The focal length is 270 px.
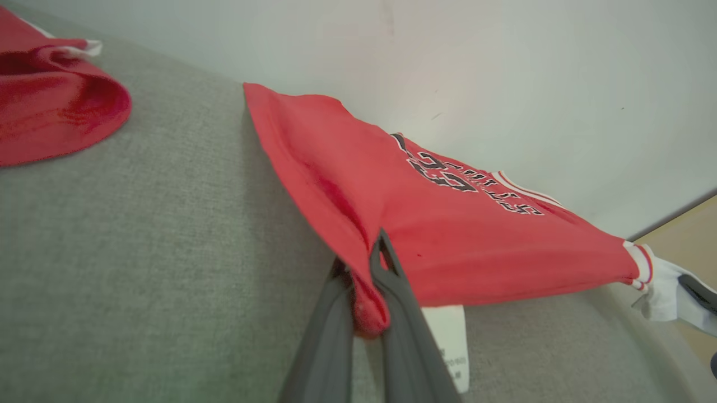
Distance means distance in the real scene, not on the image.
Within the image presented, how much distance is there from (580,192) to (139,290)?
0.941 m

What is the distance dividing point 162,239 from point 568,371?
8.93 inches

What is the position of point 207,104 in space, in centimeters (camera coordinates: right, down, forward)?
(-9.4, -6.7, 16.8)

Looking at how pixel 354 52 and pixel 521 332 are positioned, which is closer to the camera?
pixel 521 332

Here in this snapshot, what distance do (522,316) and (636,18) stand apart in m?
0.554

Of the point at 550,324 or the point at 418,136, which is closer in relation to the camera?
the point at 550,324

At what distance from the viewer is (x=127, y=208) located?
0.101 meters

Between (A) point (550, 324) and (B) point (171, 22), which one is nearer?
(A) point (550, 324)

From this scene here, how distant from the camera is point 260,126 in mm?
168

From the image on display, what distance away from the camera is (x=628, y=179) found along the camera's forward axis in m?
0.739

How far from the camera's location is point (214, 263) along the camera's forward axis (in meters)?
0.104

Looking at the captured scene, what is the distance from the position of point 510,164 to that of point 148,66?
2.092 ft

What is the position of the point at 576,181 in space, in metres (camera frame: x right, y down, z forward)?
(0.564, -0.083, 0.696)

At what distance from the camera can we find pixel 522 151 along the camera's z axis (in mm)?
579

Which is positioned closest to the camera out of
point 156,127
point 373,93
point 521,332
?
point 156,127

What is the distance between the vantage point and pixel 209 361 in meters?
0.084

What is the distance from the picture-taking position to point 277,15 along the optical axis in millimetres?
327

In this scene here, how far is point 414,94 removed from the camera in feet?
1.431

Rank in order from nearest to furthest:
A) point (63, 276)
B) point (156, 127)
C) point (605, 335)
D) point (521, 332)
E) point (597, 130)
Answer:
point (63, 276)
point (156, 127)
point (521, 332)
point (605, 335)
point (597, 130)

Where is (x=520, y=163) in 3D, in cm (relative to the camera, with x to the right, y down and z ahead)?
(35.8, -11.1, 60.2)

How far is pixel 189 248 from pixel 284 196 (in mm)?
54

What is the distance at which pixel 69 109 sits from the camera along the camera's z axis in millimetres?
103

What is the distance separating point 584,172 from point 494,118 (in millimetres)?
370
